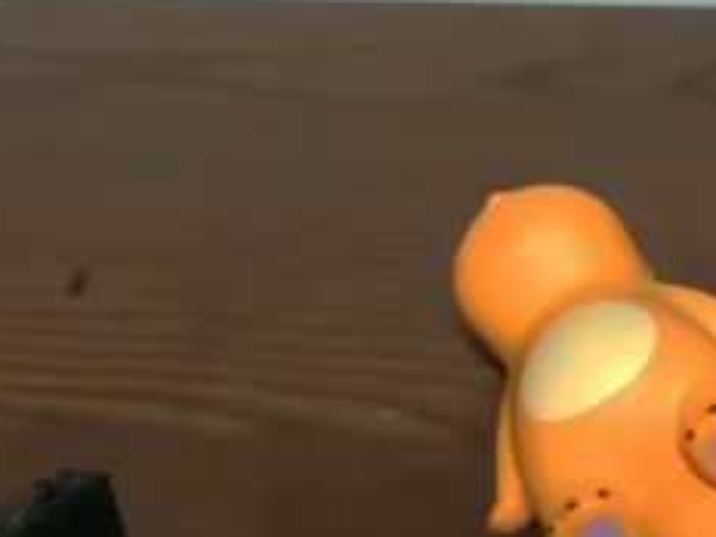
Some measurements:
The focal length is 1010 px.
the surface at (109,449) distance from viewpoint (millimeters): 346
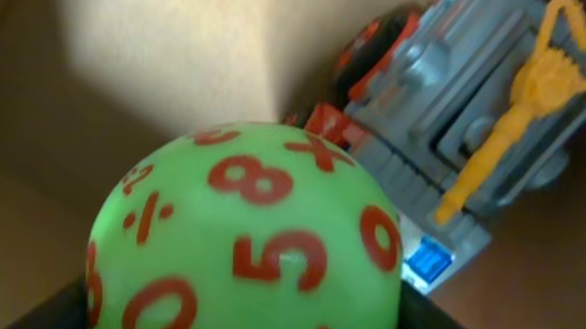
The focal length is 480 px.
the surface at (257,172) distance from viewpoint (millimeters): 76
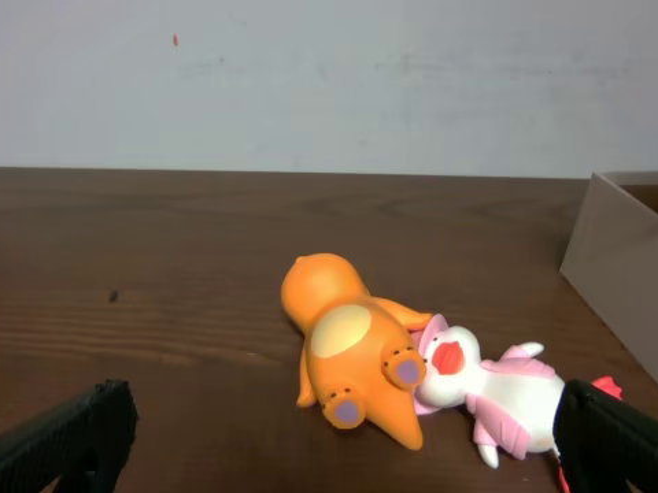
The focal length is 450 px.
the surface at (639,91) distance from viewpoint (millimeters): 540
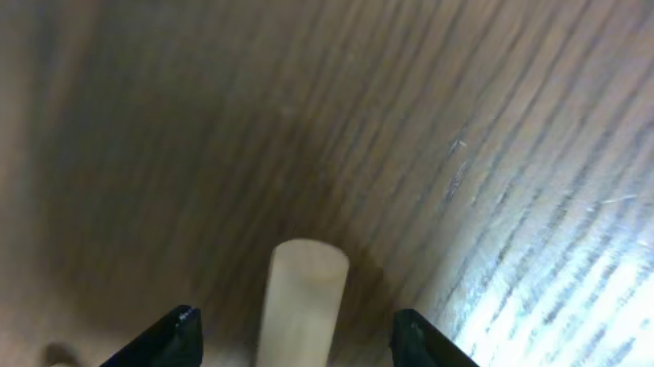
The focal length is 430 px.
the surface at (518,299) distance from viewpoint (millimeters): 97
